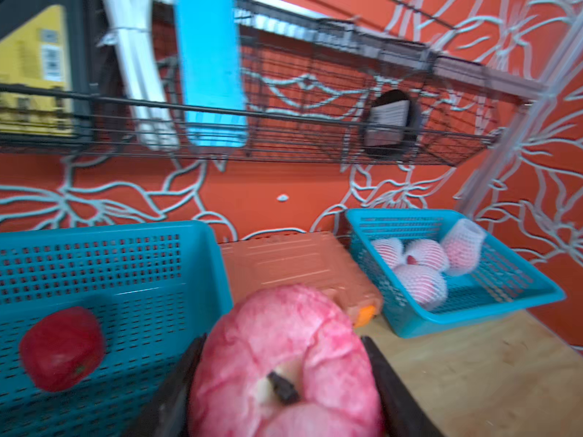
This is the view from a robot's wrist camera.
> How far into the scene is the surface at column 328, row 268, counting from the camera? Tell me briefly.
Depth: 448 millimeters.
> what depth is the surface at column 295, row 87 at
Answer in a sentence.
It's about 355 millimeters away.
> Along the viewing direction, how far away is the surface at column 404, row 114? Answer in a sentence.
I'd say 287 millimeters.
> What's the distance to the surface at column 361, row 88 from the camera position? Answer in a sentence.
It's roughly 399 millimeters from the lens.
> So which is further, the surface at column 482, row 310 or the surface at column 360, row 369? Answer in a sentence.
The surface at column 482, row 310 is the farther one.
